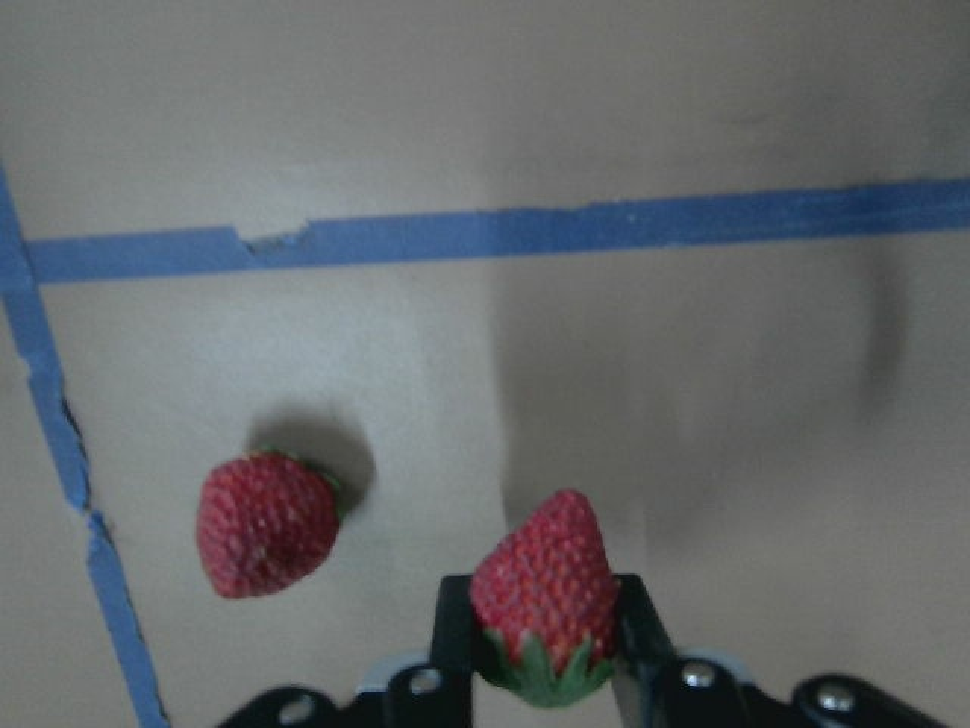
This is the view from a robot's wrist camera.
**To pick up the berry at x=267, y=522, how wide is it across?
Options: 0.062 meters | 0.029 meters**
0.029 meters

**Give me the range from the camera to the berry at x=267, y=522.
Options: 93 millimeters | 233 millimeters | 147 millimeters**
147 millimeters

